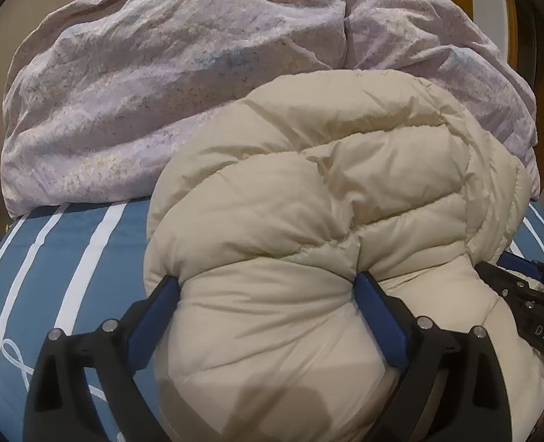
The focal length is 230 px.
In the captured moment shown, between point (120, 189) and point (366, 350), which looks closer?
point (366, 350)

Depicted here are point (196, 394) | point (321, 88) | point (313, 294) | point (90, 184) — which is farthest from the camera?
point (90, 184)

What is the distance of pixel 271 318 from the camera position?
8.0cm

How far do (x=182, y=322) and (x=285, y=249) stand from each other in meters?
0.053

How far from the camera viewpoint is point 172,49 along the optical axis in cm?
17.2

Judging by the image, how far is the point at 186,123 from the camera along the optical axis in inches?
8.64

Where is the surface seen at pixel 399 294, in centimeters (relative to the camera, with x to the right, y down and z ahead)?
(6.3, 3.6, 9.6)

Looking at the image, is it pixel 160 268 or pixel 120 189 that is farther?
pixel 120 189

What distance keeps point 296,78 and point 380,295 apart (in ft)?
0.420

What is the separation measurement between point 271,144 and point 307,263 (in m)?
0.057

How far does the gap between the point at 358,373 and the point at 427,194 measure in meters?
0.090

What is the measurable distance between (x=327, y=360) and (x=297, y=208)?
6.2 centimetres

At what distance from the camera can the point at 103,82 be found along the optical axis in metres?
0.179

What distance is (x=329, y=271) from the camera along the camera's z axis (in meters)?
0.096

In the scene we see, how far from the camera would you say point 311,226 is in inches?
3.63

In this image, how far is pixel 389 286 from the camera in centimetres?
10.2

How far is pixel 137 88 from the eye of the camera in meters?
0.187

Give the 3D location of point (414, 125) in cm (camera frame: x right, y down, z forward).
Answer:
(8.4, -5.5, 10.5)

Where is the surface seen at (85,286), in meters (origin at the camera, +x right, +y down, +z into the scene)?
(-0.174, 0.063, 0.153)

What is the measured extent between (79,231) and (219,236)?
243 mm

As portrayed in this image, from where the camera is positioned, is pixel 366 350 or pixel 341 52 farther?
pixel 341 52

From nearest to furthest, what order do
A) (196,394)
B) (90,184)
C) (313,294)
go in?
1. (196,394)
2. (313,294)
3. (90,184)

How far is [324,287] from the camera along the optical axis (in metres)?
0.092
